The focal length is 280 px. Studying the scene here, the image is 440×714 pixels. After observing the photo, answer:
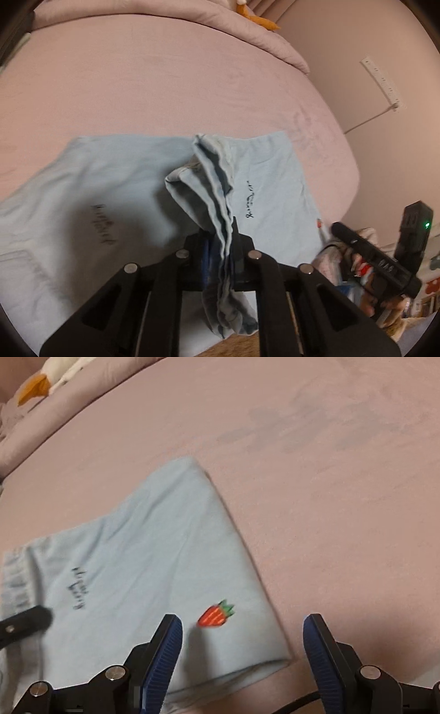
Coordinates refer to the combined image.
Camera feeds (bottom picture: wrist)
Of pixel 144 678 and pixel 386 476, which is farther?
pixel 386 476

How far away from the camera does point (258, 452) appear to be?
0.764ft

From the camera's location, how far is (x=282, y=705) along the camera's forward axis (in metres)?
0.125

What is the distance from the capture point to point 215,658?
0.139 metres

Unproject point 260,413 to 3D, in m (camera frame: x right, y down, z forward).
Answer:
(0.039, -0.127, 0.266)

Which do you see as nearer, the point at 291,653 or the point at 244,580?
the point at 291,653

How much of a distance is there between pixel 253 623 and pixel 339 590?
0.173 feet

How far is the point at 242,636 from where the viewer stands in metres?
0.142

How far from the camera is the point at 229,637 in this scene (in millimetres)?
143

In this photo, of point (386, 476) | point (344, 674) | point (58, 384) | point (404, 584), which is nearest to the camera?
point (344, 674)

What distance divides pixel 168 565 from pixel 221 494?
0.235 ft

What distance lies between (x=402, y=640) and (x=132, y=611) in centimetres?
17.1

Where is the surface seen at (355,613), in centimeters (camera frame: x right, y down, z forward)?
(7.4, 4.3, 13.5)

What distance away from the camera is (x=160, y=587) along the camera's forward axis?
0.182 m

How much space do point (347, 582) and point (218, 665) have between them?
86 mm

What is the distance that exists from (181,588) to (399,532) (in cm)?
14.4

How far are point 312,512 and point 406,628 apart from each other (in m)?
0.098

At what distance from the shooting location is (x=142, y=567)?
0.197m

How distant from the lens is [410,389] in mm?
211

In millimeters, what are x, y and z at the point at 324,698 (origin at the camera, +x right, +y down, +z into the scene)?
(33, 53, 74)

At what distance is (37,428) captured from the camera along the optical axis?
0.542 m

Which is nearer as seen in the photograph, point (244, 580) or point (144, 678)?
point (144, 678)

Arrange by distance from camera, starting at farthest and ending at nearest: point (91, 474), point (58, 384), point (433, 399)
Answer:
point (58, 384)
point (91, 474)
point (433, 399)
